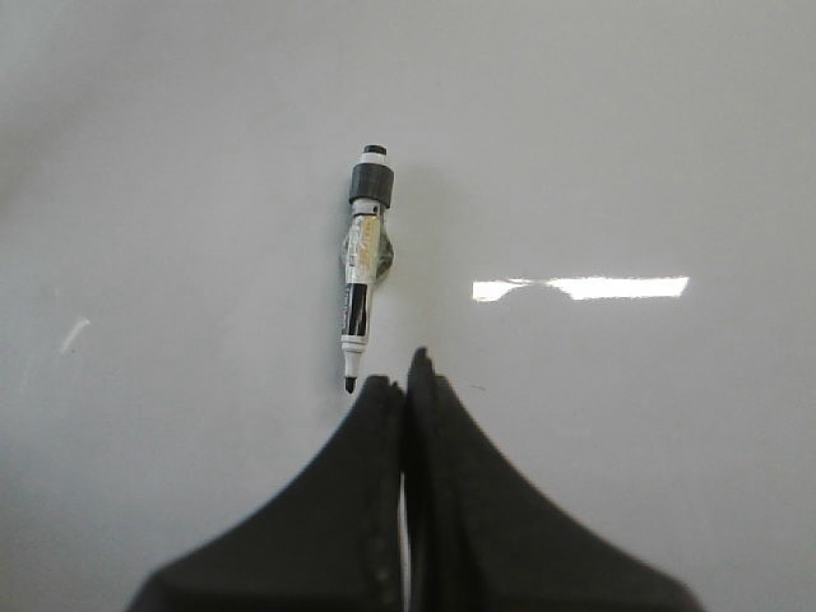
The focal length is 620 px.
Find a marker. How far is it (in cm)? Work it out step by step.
Position in the image: (362, 268)
Edge pixels: (366, 345), (369, 144)
Apparent size = √((369 − 366)² + (345 − 144)²) = 201 px
True size ≈ 11.3 cm
Depth = focal length × true size ÷ apparent size = 620 × 11.3 ÷ 201 = 34.9 cm
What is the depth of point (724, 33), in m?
0.379
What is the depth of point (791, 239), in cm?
35.9
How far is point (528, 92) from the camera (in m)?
0.379
